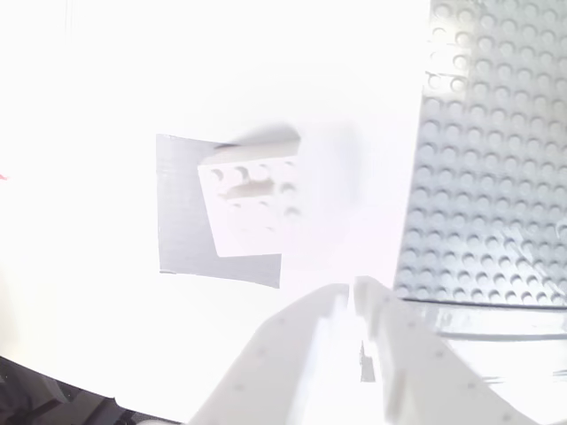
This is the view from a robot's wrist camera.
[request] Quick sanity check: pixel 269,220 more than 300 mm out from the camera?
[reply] No
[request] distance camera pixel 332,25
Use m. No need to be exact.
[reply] 0.15 m
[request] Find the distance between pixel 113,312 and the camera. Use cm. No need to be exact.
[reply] 20 cm
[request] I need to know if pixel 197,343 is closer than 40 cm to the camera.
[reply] Yes
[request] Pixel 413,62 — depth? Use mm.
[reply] 156 mm
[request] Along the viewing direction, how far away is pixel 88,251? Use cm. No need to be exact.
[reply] 19 cm
